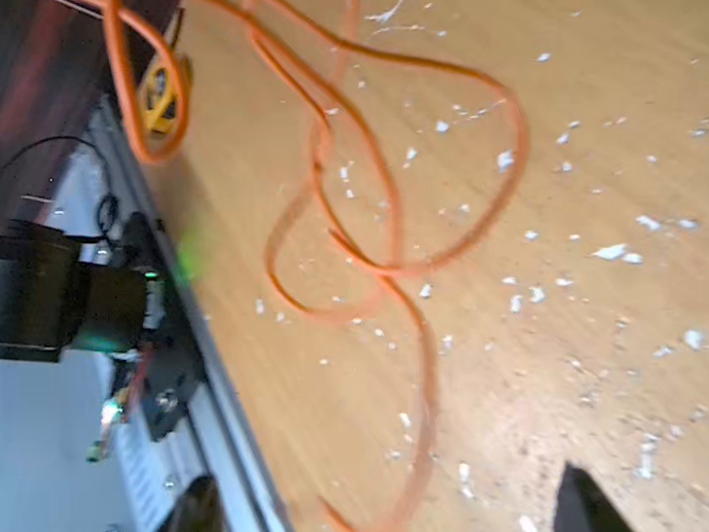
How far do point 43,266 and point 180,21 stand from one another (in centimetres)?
29.7

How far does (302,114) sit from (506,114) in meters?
0.181

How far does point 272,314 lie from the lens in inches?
17.97

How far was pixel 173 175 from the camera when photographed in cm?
60.2

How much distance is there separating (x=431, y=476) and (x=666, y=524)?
0.114m

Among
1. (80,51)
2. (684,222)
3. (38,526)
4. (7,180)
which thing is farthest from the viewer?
(7,180)

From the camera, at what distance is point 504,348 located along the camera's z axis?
0.318m

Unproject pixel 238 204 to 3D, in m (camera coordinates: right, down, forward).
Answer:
(-0.088, -0.047, 0.510)

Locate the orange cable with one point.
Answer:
[514,139]

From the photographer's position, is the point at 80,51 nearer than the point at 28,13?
No

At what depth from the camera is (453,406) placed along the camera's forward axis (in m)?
0.335

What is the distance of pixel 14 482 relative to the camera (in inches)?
28.51

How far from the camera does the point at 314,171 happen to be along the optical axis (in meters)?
0.445

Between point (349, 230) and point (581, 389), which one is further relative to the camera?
point (349, 230)

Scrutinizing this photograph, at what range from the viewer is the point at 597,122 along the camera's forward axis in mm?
293

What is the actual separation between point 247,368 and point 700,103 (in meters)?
0.325

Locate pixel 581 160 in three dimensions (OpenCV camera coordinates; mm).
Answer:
(106, -47, 296)

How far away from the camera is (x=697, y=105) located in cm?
26.0
